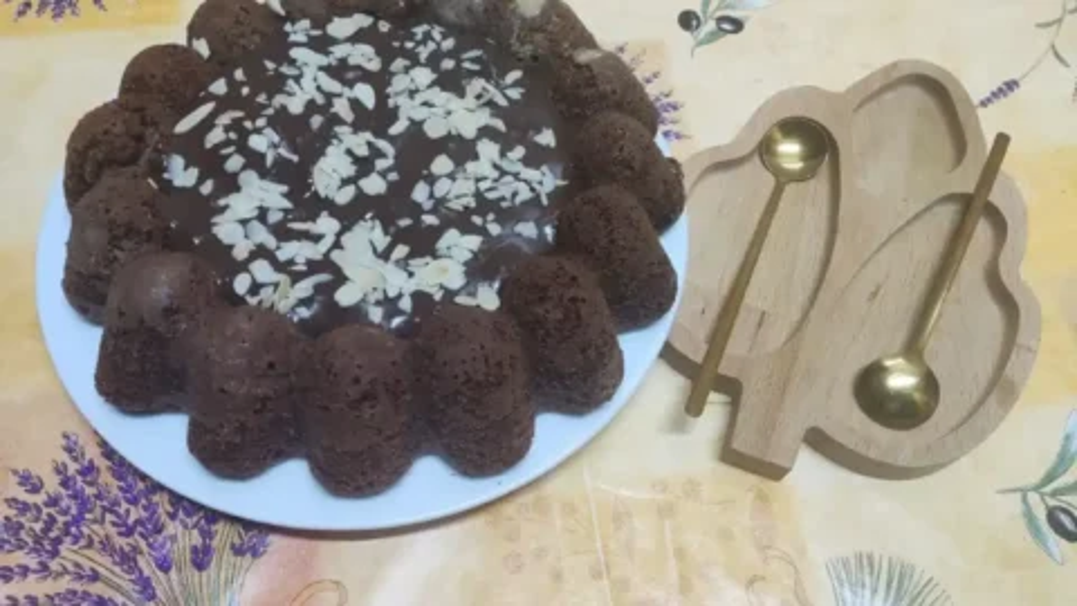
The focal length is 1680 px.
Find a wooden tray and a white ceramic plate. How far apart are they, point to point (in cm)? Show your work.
Wooden tray: at (860, 277), depth ≈ 78.1 cm
White ceramic plate: at (292, 474), depth ≈ 69.9 cm
Difference in the image plane ≈ 26.5 cm
Depth difference = 78.1 - 69.9 = 8.2 cm
Straight-line distance = sqrt(difference in the image plane^2 + depth difference^2) = sqrt(26.5^2 + 8.2^2) = 27.7 cm
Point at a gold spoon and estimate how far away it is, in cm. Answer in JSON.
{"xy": [786, 169], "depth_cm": 81.1}
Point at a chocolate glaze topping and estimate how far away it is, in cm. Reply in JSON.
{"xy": [366, 173], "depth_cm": 73.7}
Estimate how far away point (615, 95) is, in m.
0.767
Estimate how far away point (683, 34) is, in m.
0.907
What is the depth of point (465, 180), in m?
0.732
